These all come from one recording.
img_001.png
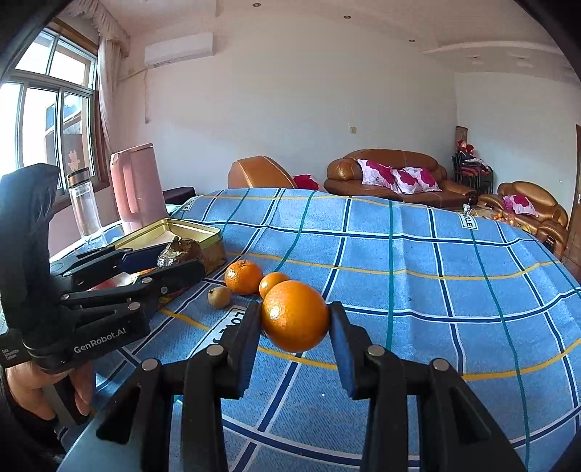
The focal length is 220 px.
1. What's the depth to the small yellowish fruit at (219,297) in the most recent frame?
0.24 meters.
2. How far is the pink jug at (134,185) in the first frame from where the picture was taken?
0.41 meters.
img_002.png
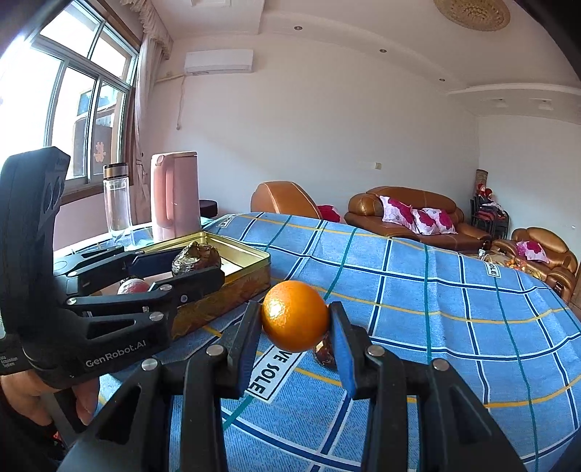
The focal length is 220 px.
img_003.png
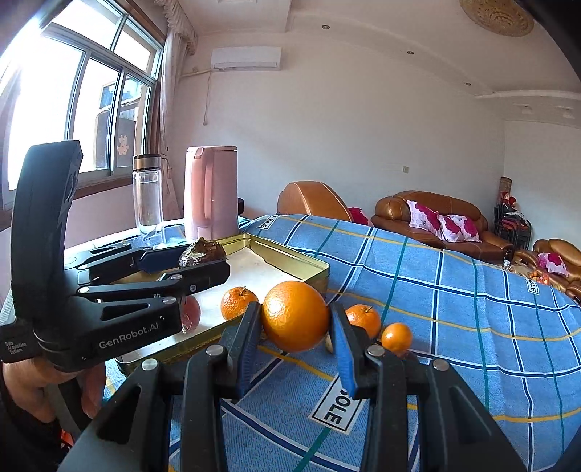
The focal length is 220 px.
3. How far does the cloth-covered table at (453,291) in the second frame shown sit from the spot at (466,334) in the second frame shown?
0.10 meters.
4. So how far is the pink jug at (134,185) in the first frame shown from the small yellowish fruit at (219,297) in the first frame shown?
0.39 meters.
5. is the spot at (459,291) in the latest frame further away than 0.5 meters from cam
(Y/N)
N.
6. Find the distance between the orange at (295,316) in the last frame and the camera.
0.10 meters.
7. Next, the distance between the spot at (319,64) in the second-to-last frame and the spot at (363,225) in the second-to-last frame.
2.08 meters.
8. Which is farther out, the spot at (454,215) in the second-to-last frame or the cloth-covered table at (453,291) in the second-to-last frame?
The spot at (454,215) in the second-to-last frame.
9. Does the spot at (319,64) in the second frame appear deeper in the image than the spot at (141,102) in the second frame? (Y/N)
Y.
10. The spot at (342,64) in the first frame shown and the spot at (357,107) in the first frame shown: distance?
0.66 meters.
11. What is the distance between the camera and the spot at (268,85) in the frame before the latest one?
2.06 meters.
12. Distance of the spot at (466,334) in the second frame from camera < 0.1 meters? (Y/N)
N.
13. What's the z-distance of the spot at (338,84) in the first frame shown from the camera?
2.21 meters.
